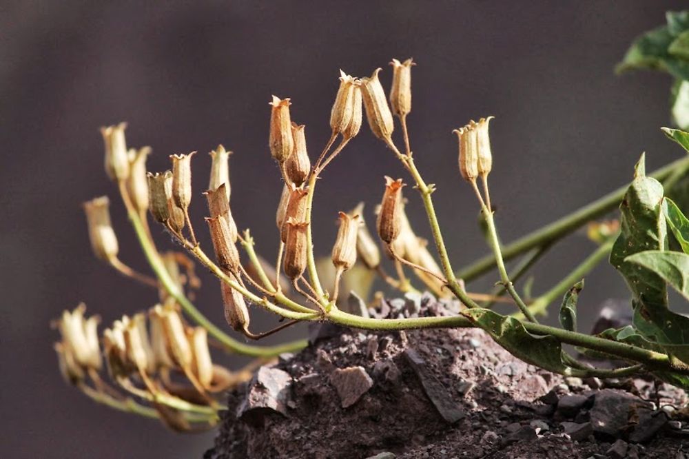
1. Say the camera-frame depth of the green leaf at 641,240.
278 mm
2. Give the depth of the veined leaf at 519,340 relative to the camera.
278 mm
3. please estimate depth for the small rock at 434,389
307 mm
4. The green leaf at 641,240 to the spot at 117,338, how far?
156 mm
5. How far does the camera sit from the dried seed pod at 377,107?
294 mm
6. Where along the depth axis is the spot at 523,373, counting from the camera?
320 mm
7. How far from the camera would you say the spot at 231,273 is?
283 mm
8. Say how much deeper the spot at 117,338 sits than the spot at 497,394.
63 mm
